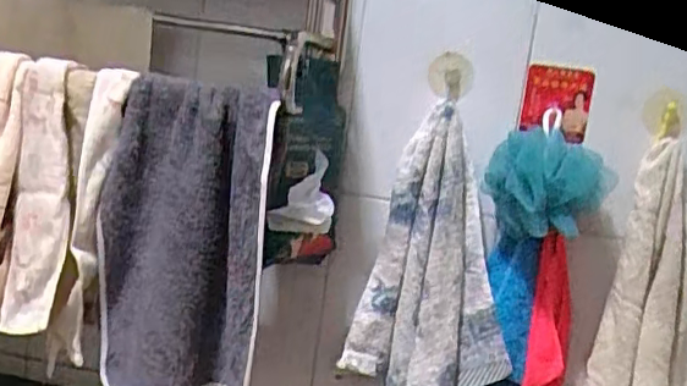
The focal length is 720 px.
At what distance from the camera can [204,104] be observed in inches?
26.54

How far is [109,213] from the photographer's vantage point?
710mm

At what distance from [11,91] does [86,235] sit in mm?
159

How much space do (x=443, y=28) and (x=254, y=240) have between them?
508mm

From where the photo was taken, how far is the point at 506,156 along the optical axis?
2.528 feet

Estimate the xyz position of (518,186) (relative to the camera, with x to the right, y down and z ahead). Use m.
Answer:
(0.184, -0.007, 0.753)

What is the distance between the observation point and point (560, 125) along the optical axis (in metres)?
0.815

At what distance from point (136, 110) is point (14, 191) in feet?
0.547

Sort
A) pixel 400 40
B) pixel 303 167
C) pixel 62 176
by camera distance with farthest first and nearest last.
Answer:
pixel 400 40
pixel 303 167
pixel 62 176

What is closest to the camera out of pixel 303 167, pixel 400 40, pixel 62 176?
pixel 62 176

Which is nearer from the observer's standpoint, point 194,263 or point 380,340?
point 194,263

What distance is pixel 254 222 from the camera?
656 mm

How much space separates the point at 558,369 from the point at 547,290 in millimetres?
94

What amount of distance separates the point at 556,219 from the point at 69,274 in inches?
20.05

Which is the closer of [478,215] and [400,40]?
[478,215]

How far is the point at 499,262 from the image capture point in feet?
2.710

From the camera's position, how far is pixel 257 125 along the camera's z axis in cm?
64.2

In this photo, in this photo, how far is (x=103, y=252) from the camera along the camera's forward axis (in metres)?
0.721

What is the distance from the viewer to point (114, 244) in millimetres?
718

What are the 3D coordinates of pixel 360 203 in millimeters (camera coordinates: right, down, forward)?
(20, 13, 888)

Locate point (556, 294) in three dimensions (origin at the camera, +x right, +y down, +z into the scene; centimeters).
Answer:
(24.2, 11.6, 81.4)

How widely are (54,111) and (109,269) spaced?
0.167 meters
